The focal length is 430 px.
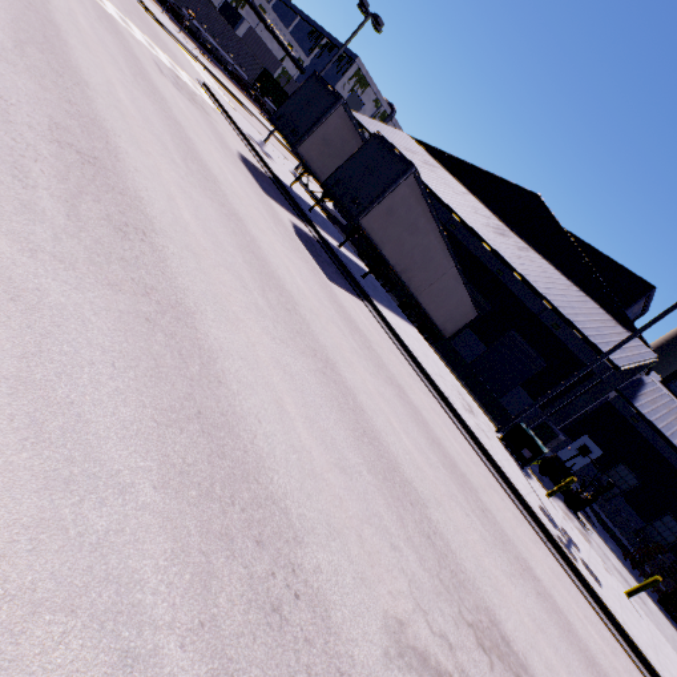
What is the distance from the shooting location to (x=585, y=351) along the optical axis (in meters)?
25.2

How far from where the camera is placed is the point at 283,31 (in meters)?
69.1

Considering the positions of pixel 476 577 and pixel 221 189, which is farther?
pixel 221 189

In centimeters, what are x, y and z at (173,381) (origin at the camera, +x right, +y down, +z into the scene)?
(-171, 45, 432)

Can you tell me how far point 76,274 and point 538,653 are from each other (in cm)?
832

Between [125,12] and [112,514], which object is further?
[125,12]

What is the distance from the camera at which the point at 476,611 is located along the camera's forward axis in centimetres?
593

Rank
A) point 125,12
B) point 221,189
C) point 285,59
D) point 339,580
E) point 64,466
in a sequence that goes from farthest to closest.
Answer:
point 285,59 → point 125,12 → point 221,189 → point 339,580 → point 64,466

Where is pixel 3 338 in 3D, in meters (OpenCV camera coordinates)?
(-2.54, 0.00, 3.11)

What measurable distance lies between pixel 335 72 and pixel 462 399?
7089 cm

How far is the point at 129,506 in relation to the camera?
9.65 feet

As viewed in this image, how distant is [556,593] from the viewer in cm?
946

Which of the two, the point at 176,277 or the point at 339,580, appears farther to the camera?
the point at 176,277

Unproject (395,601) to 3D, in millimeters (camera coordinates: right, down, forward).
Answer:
(629, 2921, 4604)

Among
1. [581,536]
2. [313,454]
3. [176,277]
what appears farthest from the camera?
[581,536]

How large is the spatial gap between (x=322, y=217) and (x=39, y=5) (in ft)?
50.2

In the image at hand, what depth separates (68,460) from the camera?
2.82m

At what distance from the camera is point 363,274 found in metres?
19.3

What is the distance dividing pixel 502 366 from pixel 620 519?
1223cm

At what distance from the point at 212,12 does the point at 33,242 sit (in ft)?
187

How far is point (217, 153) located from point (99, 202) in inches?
405

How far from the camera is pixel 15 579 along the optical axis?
6.97 ft

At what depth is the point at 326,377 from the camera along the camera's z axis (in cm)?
786
